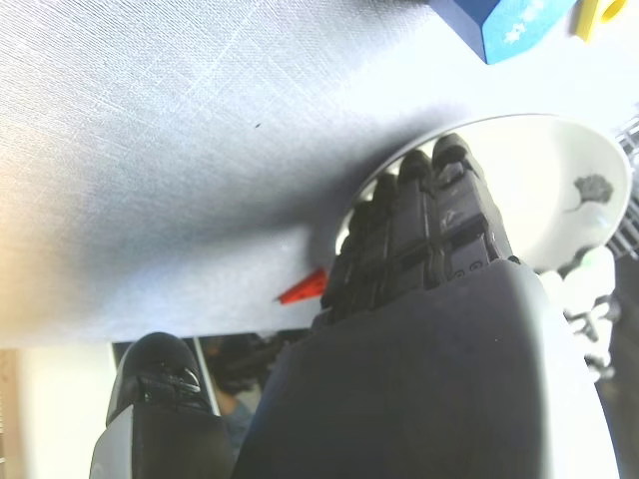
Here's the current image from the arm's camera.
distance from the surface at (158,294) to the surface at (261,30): 161 millimetres
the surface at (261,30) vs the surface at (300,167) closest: the surface at (261,30)
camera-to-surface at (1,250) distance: 114 millimetres
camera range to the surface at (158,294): 196 millimetres
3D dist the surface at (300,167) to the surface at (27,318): 151 millimetres
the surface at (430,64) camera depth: 135 millimetres
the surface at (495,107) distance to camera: 179 millimetres
